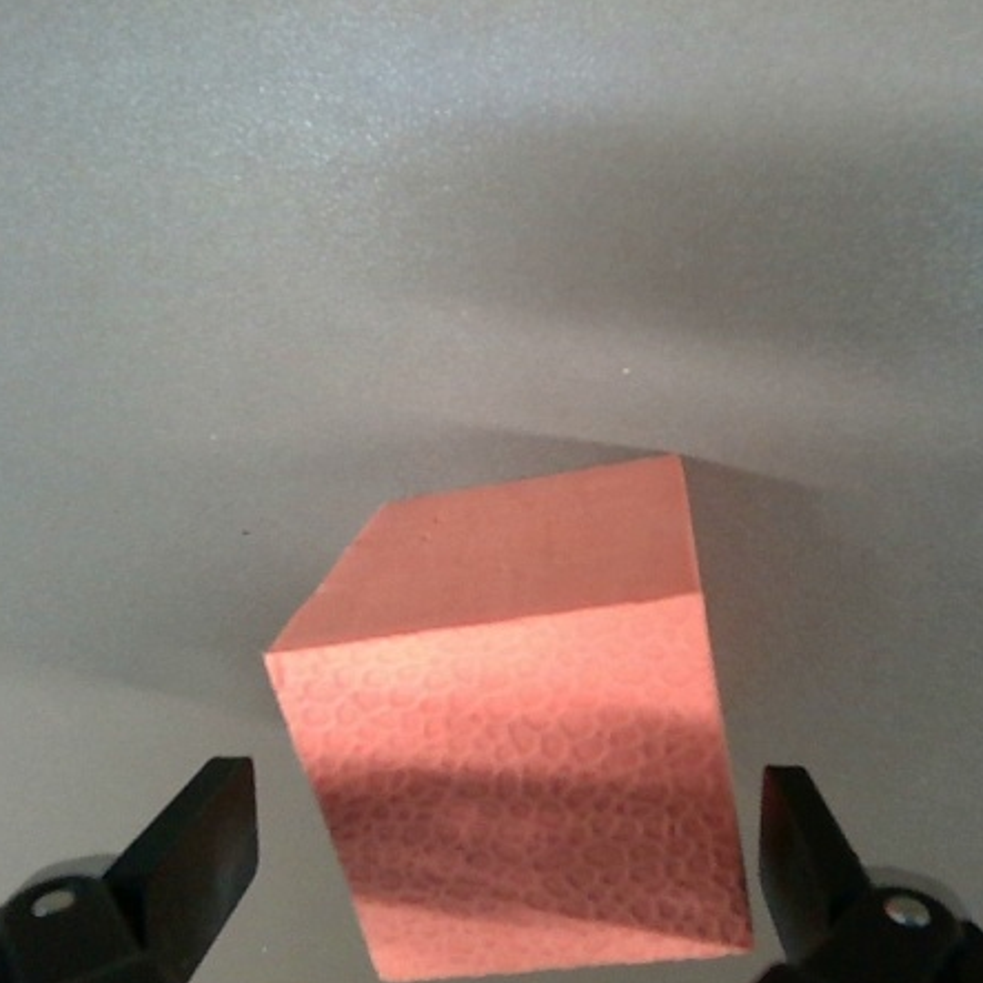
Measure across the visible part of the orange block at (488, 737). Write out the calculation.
Actual size ≈ 5.8 cm
Edge pixels: (305, 765), (717, 702)
Apparent size = √((717 - 305)² + (765 - 702)²) = 417 px
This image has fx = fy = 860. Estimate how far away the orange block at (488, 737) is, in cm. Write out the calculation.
Depth = focal length × actual size / apparent size = 860 × 5.8 / 417 = 12.0 cm
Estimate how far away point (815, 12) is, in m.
0.14
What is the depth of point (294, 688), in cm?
11.7
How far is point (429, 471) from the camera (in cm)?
17.0
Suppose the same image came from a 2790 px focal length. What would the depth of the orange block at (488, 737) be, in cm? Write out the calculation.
Depth = focal length × actual size / apparent size = 2790 × 5.8 / 417 = 38.8 cm
